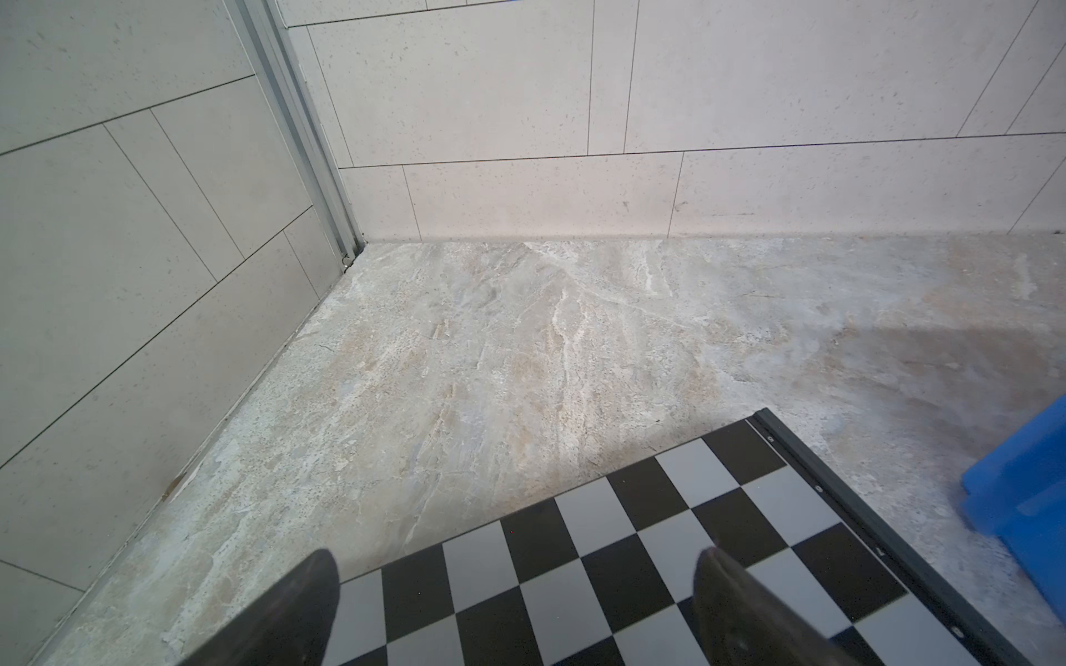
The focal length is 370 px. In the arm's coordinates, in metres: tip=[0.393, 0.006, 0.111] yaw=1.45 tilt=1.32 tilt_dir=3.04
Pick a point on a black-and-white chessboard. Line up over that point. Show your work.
Black-and-white chessboard: pixel (564, 584)
Spot straight below the gripper: (539, 628)
Gap right in the image ≈ 0.010 m
Gap up in the image ≈ 0.013 m
Image right, in the arm's axes = (cos(yaw), sin(yaw)) = (cos(1.45), sin(1.45)) = (0.121, 0.993)
Image up, in the arm's axes = (-sin(yaw), cos(yaw)) = (-0.993, 0.121)
Move = gap right * image right + gap up * image up = 0.010 * (0.121, 0.993) + 0.013 * (-0.993, 0.121) = (-0.012, 0.012) m
Goal = tip + move = (0.393, 0.006) + (-0.012, 0.012) = (0.381, 0.018) m
Distance to move = sqrt((-0.012)^2 + 0.012^2) = 0.017 m
Lined up before the move (within 0.02 m)? 0.017 < 0.02, so yes
